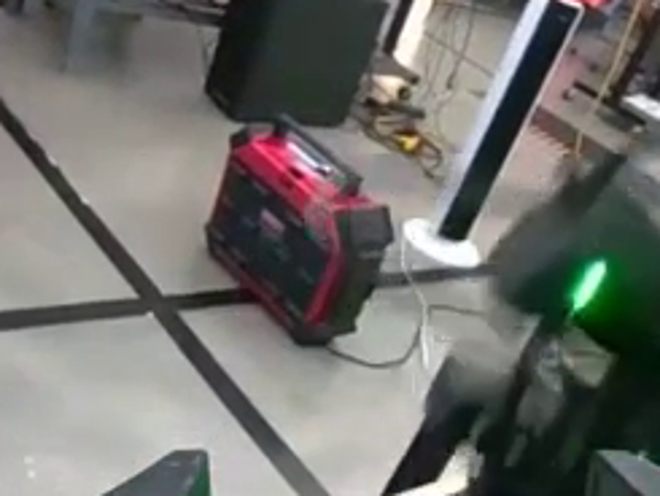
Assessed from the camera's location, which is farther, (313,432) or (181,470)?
(313,432)

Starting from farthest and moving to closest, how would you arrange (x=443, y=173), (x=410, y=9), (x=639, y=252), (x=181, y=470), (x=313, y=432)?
(x=410, y=9)
(x=443, y=173)
(x=313, y=432)
(x=639, y=252)
(x=181, y=470)

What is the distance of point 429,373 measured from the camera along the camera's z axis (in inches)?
94.27

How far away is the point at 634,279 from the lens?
33.7 cm

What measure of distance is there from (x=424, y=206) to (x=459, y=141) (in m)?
0.692

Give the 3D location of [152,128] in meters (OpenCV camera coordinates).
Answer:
(-0.643, -0.425, 3.227)

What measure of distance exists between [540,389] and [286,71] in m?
3.235

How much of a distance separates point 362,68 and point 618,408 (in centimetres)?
338.3

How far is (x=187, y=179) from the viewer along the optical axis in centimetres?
295.1

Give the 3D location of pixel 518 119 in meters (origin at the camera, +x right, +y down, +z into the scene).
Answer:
(0.635, -0.423, 3.002)

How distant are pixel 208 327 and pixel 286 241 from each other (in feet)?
0.981

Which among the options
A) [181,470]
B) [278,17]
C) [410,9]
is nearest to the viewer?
[181,470]

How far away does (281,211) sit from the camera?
2269 mm

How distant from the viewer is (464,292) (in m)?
2.918

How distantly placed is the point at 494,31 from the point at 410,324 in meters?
2.948

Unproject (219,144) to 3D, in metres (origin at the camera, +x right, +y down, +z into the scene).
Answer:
(-0.407, -0.374, 3.287)

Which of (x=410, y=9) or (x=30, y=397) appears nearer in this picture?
(x=30, y=397)

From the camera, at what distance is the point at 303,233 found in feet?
7.248

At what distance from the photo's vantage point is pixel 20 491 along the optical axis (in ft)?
5.121

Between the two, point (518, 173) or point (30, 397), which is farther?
point (518, 173)

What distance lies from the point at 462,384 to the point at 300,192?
183.8cm

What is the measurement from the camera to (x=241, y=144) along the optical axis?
2.417m

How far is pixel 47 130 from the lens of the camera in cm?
292.2
